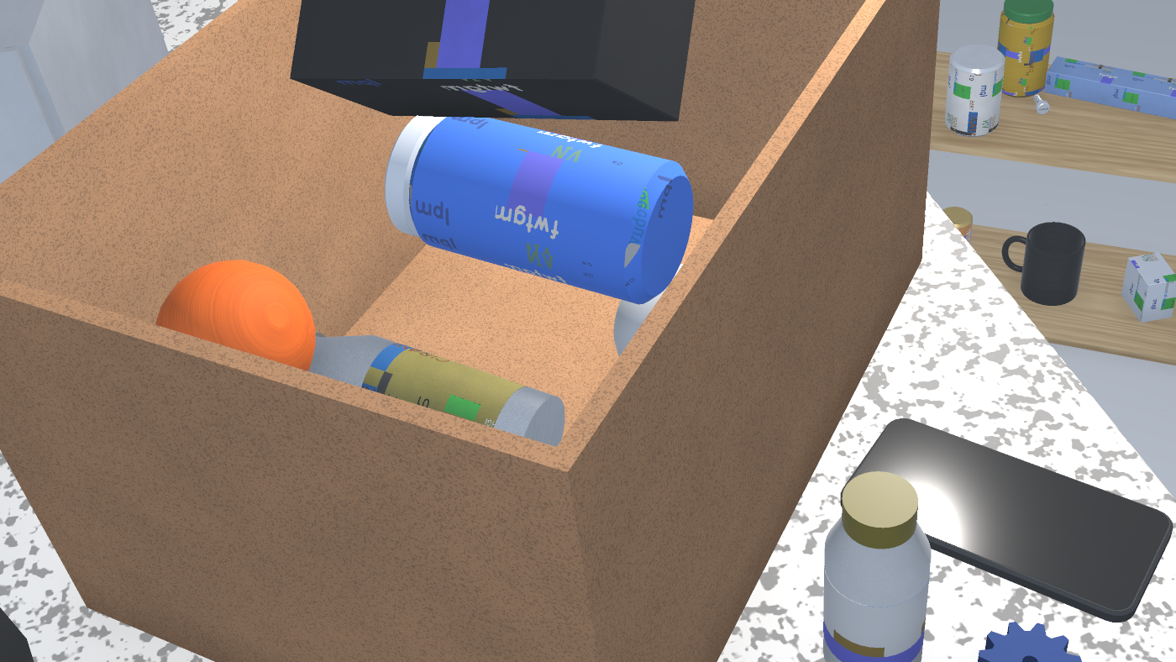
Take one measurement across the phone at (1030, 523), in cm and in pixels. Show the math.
True size ≈ 14.4 cm
Endpoints: (865, 455), (1152, 573)
Apparent size = √((1152 - 865)² + (573 - 455)²) = 310 px
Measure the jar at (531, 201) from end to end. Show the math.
True size ≈ 15.8 cm
Endpoints: (387, 165), (687, 240)
Apparent size = √((687 - 387)² + (240 - 165)²) = 309 px
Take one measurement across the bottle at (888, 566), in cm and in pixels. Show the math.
True size ≈ 4.2 cm
Endpoints: (824, 566), (929, 567)
Apparent size = √((929 - 824)² + (567 - 566)²) = 105 px
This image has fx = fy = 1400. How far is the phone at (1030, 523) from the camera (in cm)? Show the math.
Depth = focal length × true size / apparent size = 1400 × 14.4 / 310 = 65.0 cm
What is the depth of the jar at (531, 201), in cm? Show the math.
Depth = focal length × true size / apparent size = 1400 × 15.8 / 309 = 71.6 cm
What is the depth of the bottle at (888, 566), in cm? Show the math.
Depth = focal length × true size / apparent size = 1400 × 4.2 / 105 = 56.0 cm
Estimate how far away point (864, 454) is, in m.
0.717
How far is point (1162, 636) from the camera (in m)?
0.618
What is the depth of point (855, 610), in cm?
57.8
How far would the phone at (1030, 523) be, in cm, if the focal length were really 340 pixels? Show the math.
Depth = focal length × true size / apparent size = 340 × 14.4 / 310 = 15.8 cm
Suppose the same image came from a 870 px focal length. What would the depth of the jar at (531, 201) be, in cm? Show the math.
Depth = focal length × true size / apparent size = 870 × 15.8 / 309 = 44.5 cm
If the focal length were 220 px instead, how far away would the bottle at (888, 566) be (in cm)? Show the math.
Depth = focal length × true size / apparent size = 220 × 4.2 / 105 = 8.8 cm
